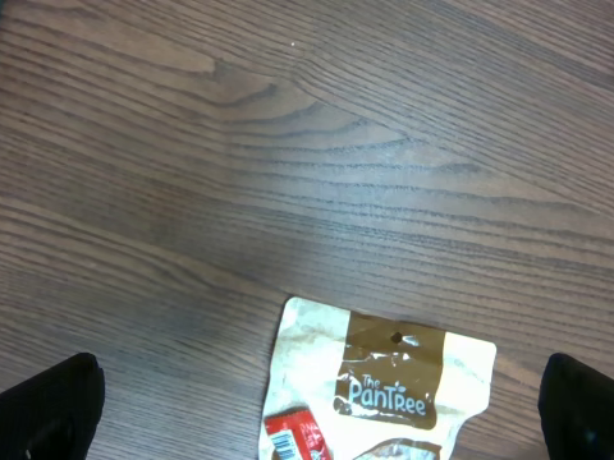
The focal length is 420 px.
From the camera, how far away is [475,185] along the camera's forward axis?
0.281 m

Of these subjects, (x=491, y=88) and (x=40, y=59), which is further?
(x=491, y=88)

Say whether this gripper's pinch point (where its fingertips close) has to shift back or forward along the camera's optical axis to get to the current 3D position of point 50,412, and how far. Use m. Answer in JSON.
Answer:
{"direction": "back", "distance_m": 0.017}

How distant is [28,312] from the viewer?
261mm

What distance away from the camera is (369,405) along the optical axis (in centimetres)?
26.4

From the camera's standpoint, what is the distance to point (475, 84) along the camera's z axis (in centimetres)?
27.5

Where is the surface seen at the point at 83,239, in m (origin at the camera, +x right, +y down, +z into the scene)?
(-0.139, 0.006, 0.260)

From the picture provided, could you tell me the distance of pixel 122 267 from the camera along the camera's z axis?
0.866 feet

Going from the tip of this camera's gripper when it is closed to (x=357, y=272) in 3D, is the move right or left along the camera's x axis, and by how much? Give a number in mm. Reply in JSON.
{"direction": "right", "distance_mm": 33}

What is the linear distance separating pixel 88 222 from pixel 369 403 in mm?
210

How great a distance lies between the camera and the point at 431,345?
0.279m

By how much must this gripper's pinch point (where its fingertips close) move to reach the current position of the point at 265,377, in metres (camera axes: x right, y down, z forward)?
(-0.029, 0.065, 0.184)

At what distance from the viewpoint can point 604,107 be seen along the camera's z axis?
0.935 feet

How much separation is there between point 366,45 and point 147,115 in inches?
5.69

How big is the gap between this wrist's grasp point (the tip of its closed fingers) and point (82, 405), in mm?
49

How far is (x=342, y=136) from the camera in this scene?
0.269 meters

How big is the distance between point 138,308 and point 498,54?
29.0 cm

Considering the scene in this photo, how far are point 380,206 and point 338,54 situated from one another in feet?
0.333

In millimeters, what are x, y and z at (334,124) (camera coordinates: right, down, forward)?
(18, -68, 268)

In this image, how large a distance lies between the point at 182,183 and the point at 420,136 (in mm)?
157

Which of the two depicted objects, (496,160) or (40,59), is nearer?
(40,59)

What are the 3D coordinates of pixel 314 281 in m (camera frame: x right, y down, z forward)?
(0.005, 0.034, 0.277)

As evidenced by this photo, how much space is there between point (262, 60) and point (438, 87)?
0.379 ft

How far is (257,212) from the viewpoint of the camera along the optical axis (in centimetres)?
26.9
